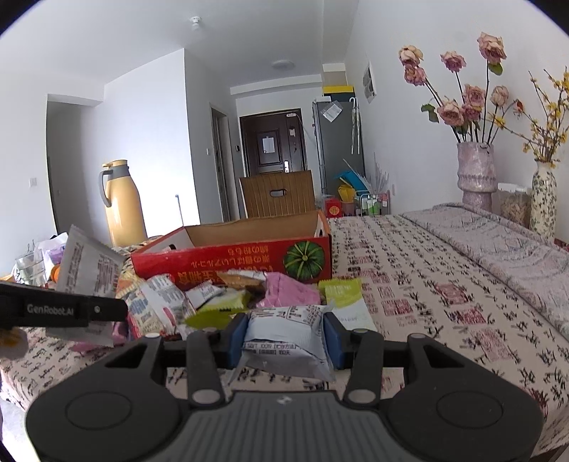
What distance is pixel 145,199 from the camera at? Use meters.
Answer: 2.930 m
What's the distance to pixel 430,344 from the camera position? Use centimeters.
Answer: 7.7 cm
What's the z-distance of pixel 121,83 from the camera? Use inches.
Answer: 96.9 in
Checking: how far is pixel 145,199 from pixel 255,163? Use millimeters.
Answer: 2471 mm
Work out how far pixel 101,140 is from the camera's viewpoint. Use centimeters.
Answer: 272.6 cm
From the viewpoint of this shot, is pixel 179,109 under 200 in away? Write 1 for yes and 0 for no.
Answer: 1
